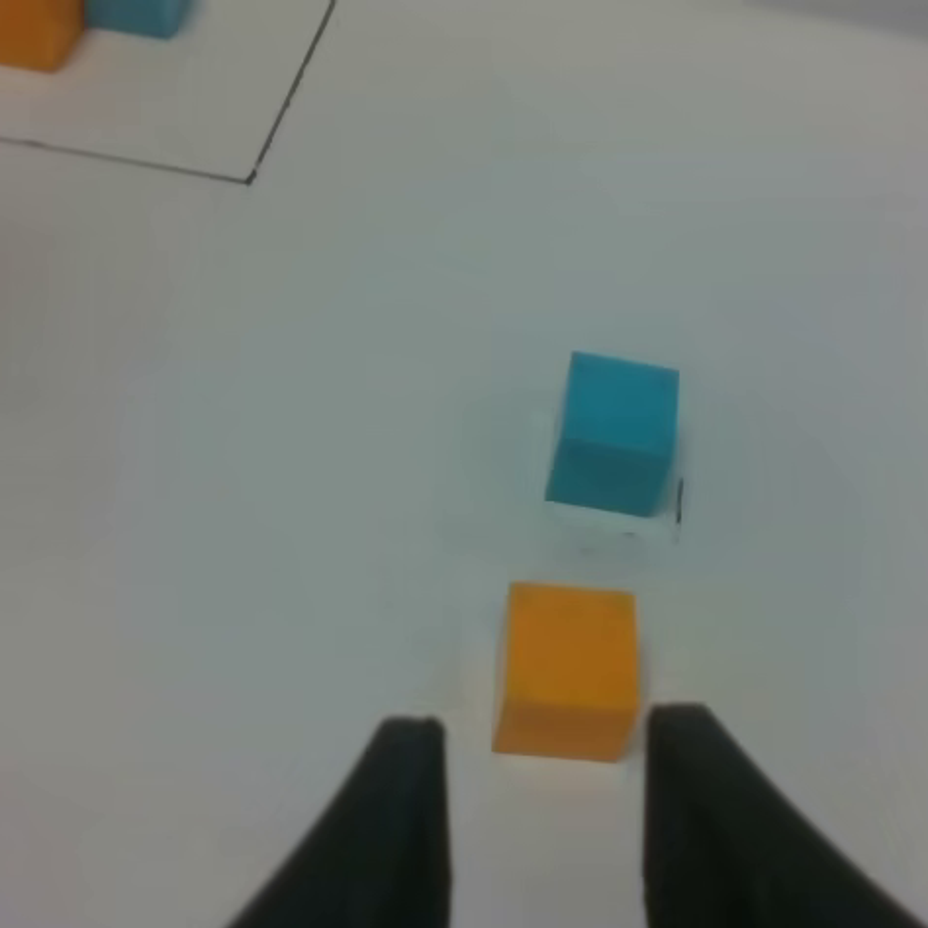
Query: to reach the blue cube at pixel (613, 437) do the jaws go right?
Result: yes
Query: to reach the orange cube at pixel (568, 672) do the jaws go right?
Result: yes
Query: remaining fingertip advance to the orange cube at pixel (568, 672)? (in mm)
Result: 200
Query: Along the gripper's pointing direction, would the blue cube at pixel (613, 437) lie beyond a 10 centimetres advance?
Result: yes
